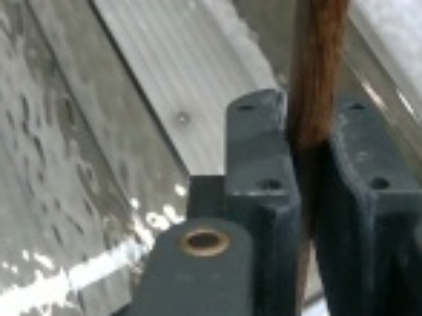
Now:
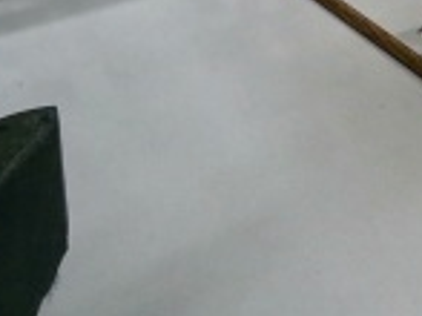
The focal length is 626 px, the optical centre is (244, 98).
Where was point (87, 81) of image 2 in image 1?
out of view
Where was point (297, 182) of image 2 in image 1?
out of view
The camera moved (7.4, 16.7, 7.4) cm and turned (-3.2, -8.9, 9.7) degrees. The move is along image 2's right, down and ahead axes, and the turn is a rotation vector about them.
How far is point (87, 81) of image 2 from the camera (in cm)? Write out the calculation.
In image 1: out of view, so can't triangulate
Depth: about 17.8 cm
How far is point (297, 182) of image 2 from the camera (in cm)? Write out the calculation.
In image 1: out of view, so can't triangulate
Depth: about 17.8 cm
